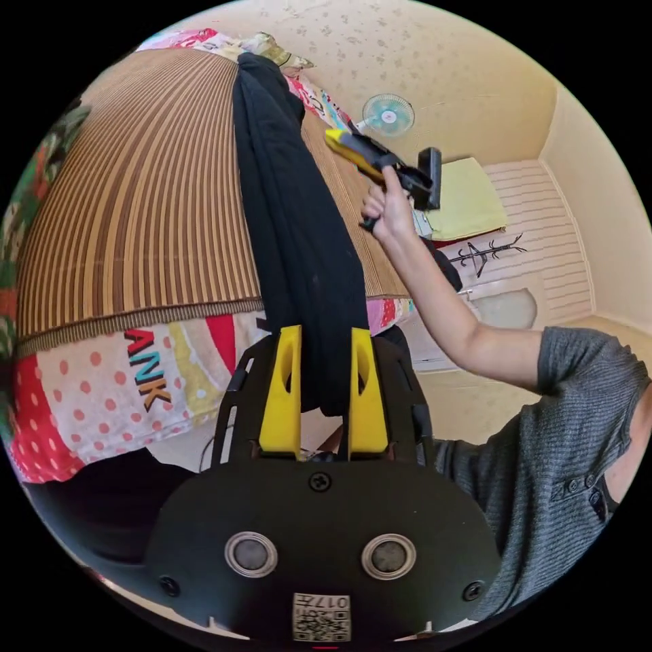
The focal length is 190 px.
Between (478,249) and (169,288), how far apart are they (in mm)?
2801

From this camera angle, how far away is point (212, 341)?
17.6 centimetres

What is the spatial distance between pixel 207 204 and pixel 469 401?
1.69 metres

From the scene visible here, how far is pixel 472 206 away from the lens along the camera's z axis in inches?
61.13

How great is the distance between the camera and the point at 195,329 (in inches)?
6.32

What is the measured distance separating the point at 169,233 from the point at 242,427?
0.20m

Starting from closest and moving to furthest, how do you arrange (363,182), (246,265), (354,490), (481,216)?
(354,490)
(246,265)
(363,182)
(481,216)

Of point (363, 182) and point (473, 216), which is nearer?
point (363, 182)

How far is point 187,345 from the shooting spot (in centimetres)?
15.4

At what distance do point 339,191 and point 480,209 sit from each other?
226.2 cm

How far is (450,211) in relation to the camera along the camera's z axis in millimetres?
1679

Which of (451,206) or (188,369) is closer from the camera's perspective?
(188,369)

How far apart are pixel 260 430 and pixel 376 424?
0.04 metres

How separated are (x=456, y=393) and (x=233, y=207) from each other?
1.77 meters

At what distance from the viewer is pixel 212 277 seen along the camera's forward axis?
0.18 meters

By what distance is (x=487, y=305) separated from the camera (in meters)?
2.00

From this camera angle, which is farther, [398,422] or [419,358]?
[419,358]

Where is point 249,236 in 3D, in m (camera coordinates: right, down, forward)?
(-0.103, -0.125, 0.218)

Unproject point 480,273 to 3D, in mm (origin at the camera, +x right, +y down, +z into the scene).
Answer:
(1891, -741, 1880)

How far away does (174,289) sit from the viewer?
0.14 meters

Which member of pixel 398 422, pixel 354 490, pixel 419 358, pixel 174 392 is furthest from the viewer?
pixel 419 358

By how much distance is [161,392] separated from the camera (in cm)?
13.2

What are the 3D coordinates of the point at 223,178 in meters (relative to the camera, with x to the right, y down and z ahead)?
(-0.146, -0.212, 0.187)
